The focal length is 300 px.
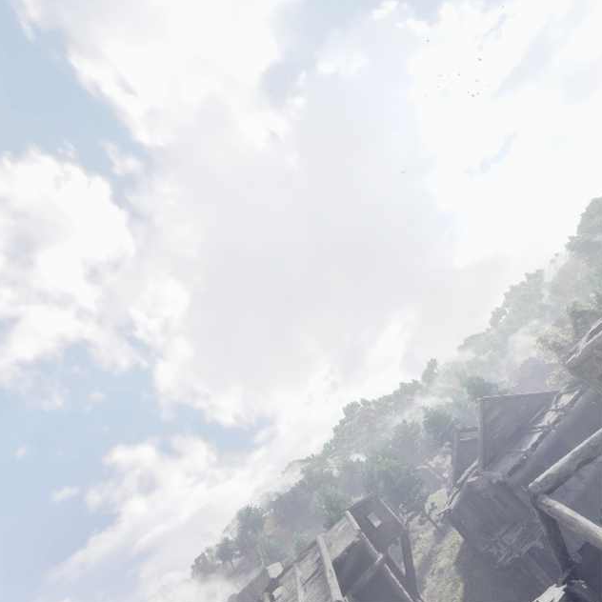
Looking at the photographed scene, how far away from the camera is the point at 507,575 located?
1996cm

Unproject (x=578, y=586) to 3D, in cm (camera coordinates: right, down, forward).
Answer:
(773, 796, 844)

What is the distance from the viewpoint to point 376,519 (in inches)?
2732

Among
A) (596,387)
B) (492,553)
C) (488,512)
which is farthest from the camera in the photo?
(488,512)

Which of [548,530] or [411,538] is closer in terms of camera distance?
[548,530]

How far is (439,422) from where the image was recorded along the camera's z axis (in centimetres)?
4640

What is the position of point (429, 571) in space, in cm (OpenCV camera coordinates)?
(1178, 2493, 2781)

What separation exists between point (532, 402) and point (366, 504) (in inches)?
557

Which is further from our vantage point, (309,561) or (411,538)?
(411,538)

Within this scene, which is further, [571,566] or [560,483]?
[571,566]

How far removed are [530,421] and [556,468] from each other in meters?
15.6

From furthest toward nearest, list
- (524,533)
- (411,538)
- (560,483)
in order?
(411,538) > (524,533) > (560,483)

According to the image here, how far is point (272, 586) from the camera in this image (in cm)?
1958

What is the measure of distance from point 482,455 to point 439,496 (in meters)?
36.7

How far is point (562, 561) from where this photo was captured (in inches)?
386

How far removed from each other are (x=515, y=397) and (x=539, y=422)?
2290mm

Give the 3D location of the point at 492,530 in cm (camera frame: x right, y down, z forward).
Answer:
(1574, 1881, 2485)

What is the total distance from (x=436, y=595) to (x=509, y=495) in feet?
43.6

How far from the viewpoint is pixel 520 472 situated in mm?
18027

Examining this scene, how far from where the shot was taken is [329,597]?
51.1 feet

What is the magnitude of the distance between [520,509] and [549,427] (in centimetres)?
524

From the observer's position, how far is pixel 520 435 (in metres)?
20.9

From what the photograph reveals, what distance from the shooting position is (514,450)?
64.4ft
